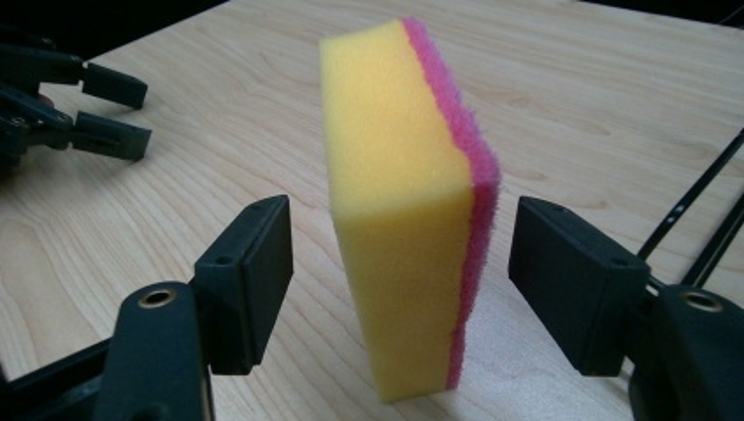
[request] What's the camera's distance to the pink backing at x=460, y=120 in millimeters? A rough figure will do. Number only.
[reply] 72
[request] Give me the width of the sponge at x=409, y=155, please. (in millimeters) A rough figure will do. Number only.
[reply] 28
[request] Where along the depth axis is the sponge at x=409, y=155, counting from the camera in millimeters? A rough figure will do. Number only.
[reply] 68
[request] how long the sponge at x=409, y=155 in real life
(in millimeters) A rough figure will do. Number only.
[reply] 107
